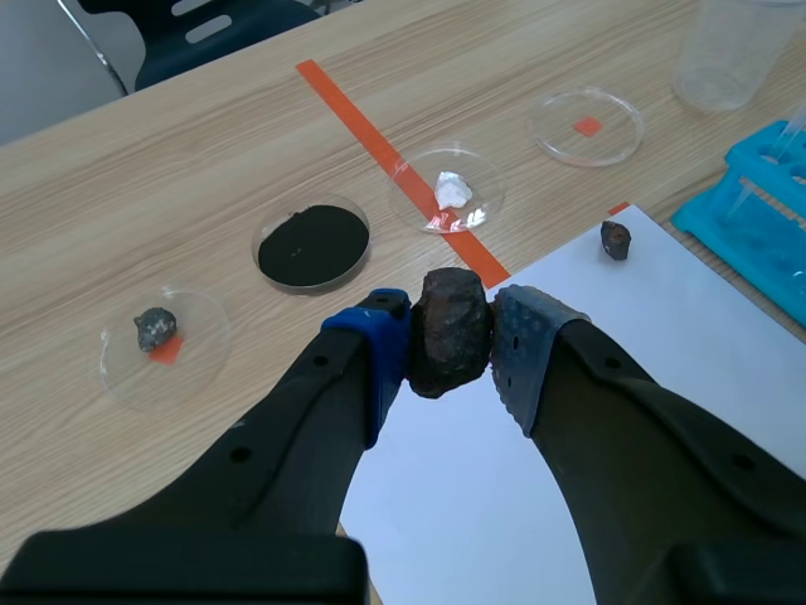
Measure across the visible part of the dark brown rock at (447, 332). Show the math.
Actual size ≈ 2.3 cm
Endpoints: (412, 330), (491, 336)
Size in pixels = √((491 − 412)² + (336 − 330)²) = 79 px
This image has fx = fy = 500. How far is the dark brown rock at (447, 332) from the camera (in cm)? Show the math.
Depth = focal length × actual size / size in pixels = 500 × 2.3 / 79 = 14.6 cm
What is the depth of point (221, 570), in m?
0.051
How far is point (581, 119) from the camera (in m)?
0.428
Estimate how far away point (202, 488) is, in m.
0.070
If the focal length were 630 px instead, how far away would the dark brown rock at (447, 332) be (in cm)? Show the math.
Depth = focal length × actual size / size in pixels = 630 × 2.3 / 79 = 18.3 cm
